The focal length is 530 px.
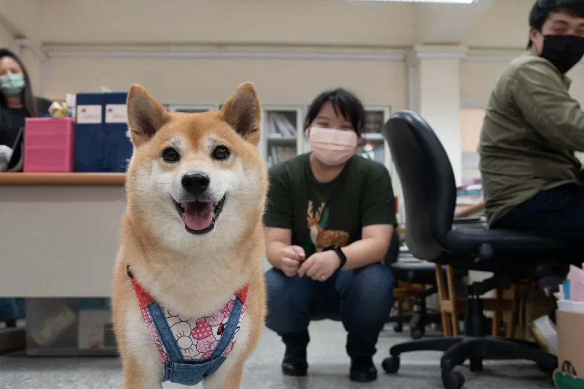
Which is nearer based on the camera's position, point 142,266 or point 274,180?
point 142,266

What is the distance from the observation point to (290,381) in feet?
6.74

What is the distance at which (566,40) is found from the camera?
6.63 feet

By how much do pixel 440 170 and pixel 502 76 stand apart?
48cm

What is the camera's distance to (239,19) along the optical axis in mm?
6990

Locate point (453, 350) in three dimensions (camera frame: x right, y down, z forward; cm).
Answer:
(63, 61, 200)

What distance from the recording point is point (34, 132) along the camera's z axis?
257 centimetres

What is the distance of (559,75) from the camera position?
200cm

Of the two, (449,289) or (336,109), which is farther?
(449,289)

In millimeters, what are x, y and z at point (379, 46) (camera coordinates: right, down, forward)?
(1130, -1886, 6991)

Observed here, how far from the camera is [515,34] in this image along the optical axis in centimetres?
687

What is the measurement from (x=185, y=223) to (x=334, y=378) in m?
1.44

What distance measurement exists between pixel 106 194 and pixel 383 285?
141 cm

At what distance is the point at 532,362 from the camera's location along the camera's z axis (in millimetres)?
2498

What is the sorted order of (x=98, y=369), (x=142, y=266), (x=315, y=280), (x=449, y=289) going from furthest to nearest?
(x=449, y=289) → (x=98, y=369) → (x=315, y=280) → (x=142, y=266)

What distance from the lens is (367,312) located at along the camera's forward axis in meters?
1.98

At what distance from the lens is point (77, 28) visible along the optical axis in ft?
22.5

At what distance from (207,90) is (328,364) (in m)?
5.03

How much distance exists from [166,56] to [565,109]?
5.79 meters

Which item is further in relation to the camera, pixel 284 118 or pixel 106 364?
pixel 284 118

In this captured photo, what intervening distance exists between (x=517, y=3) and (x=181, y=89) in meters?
4.44

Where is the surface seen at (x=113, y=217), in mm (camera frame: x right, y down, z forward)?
(-859, 115, 2529)

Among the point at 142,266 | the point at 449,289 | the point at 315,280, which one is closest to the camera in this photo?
the point at 142,266
